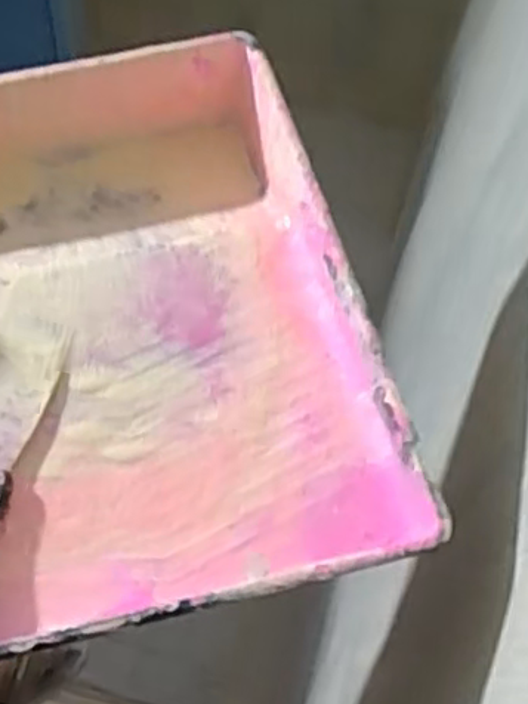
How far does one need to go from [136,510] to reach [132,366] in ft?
0.301

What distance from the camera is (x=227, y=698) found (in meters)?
2.175

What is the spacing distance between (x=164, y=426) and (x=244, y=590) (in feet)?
0.392

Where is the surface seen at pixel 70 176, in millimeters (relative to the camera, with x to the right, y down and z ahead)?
(-136, -122, 637)

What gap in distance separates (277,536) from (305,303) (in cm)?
15.0

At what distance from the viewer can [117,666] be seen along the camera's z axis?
7.267 feet

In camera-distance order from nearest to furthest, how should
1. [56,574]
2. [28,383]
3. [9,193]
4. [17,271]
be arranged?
[56,574] → [28,383] → [17,271] → [9,193]

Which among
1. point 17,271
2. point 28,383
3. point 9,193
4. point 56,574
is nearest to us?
point 56,574

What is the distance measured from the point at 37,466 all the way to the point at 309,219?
0.714ft

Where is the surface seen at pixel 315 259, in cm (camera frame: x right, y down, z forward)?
(3.0, -5.5, 54.8)

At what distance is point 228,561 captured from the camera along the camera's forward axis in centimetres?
46.6

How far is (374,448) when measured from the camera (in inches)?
19.95

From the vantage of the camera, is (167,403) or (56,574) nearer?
(56,574)

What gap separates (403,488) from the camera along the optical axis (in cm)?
48.9

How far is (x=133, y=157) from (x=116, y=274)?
119mm

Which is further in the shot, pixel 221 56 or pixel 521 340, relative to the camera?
pixel 521 340

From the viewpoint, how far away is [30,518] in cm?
46.6

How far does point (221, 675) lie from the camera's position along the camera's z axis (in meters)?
2.188

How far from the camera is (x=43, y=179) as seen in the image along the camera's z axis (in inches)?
24.88

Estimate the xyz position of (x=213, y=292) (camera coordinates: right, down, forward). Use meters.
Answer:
(-0.031, -0.036, 0.558)

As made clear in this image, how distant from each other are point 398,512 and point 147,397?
0.155 m

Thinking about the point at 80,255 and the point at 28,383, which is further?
the point at 80,255

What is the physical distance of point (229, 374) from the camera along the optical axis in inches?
20.86
